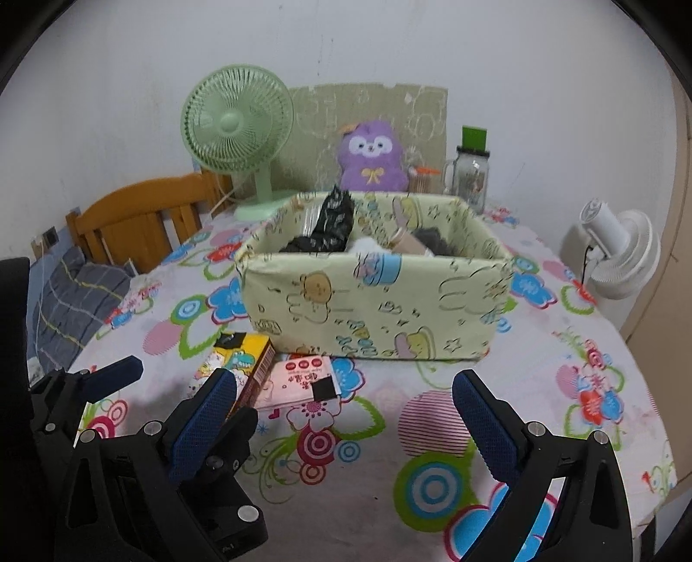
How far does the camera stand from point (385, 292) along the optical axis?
0.555 feet

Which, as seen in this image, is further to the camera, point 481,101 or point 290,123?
point 481,101

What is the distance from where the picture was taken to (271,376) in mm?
197

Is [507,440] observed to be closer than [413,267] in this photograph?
Yes

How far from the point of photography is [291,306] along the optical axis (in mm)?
184

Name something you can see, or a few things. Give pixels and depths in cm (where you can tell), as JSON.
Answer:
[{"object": "green lid", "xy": [473, 138], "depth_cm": 40.8}, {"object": "bright flowered cloth", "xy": [432, 432], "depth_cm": 16.2}, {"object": "purple plush toy", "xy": [371, 157], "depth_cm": 48.0}, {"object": "white fan", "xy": [618, 255]}, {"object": "cartoon-print fabric box", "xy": [371, 307], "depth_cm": 17.7}]

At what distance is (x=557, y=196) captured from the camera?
1.781 ft

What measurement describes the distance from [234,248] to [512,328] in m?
0.416

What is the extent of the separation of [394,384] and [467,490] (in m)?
0.102

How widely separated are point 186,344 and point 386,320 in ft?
0.675

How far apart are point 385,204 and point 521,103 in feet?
1.881

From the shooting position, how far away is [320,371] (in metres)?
0.204

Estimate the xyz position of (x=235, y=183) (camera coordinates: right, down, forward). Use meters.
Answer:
(-0.294, -0.307, 0.638)

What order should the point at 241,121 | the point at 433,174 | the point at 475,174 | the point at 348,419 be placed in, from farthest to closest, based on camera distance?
the point at 433,174
the point at 475,174
the point at 241,121
the point at 348,419

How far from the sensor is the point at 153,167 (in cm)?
59.7

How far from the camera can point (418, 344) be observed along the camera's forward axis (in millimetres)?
195

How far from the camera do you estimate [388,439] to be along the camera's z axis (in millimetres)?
162

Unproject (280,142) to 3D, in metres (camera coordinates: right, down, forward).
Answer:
(-0.114, -0.274, 0.411)
